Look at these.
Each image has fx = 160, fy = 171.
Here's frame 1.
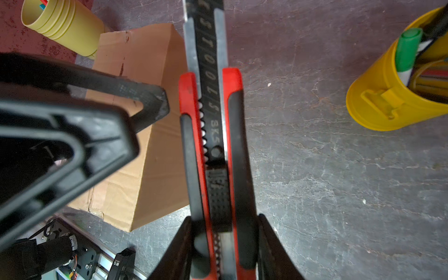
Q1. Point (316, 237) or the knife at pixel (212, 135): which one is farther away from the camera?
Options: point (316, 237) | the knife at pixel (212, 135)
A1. point (316, 237)

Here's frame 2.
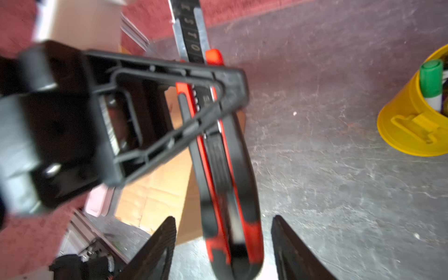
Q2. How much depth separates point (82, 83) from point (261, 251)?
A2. 21 millimeters

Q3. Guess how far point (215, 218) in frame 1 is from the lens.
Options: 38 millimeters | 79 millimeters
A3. 79 millimeters

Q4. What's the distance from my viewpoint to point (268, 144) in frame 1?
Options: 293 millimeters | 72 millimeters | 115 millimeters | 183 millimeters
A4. 293 millimeters

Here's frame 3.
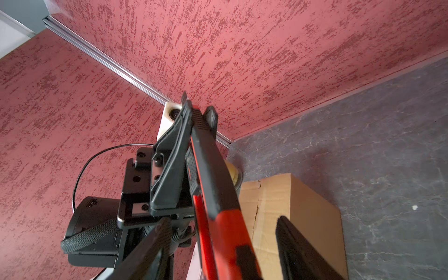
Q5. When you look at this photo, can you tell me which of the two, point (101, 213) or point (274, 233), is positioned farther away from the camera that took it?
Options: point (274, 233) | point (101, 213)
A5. point (274, 233)

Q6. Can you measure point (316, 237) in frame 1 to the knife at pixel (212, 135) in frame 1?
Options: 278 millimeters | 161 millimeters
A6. 278 millimeters

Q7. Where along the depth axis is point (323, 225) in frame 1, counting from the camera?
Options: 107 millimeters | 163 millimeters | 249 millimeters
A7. 249 millimeters

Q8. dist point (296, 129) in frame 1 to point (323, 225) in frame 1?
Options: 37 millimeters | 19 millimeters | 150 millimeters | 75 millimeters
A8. 150 millimeters

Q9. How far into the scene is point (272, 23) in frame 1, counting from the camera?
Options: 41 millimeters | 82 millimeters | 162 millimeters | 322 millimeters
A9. 322 millimeters

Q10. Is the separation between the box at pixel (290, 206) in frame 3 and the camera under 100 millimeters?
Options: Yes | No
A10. No

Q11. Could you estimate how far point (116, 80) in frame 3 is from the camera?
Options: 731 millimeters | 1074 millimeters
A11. 731 millimeters

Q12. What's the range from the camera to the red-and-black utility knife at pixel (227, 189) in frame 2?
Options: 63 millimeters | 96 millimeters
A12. 96 millimeters

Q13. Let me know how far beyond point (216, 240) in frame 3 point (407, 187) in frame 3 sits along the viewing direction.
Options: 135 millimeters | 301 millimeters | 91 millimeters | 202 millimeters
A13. 202 millimeters

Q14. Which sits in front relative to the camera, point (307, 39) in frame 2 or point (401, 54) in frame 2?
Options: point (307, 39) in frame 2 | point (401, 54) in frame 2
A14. point (401, 54) in frame 2

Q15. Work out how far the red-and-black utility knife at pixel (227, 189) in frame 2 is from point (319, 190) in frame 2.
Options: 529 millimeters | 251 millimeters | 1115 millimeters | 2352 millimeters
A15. 251 millimeters

